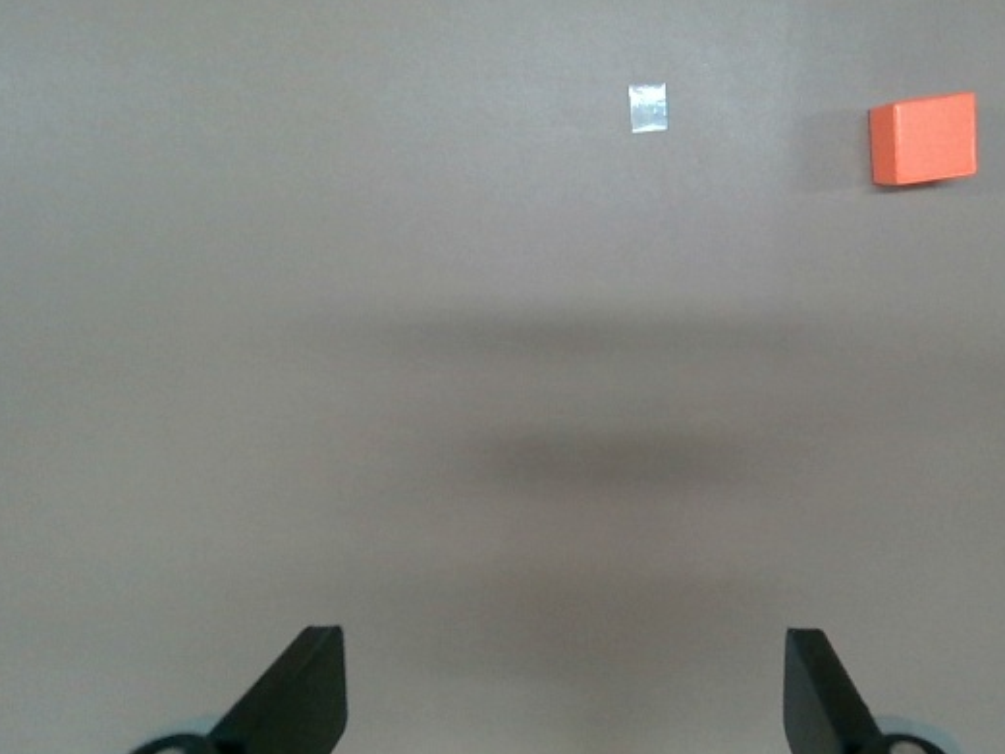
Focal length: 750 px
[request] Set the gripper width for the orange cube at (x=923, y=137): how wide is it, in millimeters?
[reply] 62 mm
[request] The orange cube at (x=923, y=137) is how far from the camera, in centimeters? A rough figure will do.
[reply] 46 cm
